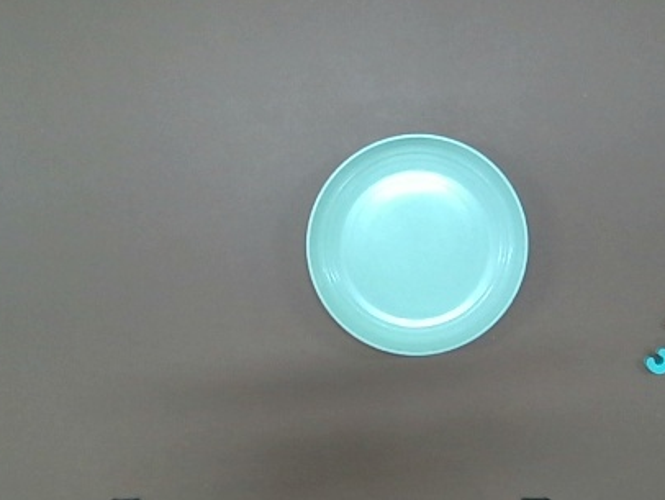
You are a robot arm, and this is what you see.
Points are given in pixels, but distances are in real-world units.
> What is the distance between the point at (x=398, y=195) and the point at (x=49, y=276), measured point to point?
33.5 cm
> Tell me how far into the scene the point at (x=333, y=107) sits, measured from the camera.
58.7 cm
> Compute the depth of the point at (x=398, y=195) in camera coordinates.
58.1 cm
